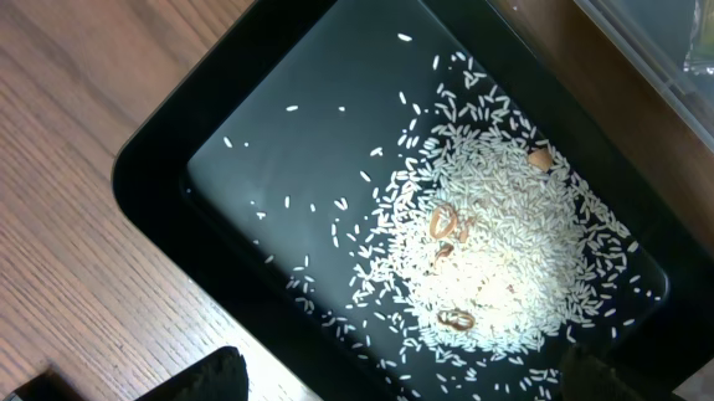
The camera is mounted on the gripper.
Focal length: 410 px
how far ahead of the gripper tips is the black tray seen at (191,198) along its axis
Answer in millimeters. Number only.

138

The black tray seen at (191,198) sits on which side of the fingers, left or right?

left

